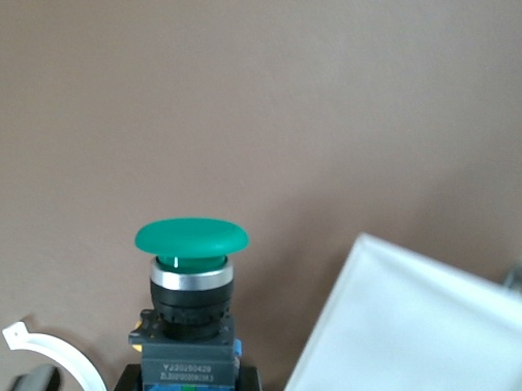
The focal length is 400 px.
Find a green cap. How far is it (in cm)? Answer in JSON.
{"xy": [190, 238], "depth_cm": 13.2}
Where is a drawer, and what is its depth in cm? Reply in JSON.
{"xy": [425, 358], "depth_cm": 25.8}
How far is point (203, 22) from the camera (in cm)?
32.6
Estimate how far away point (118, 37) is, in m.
0.350
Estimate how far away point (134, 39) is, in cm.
34.6
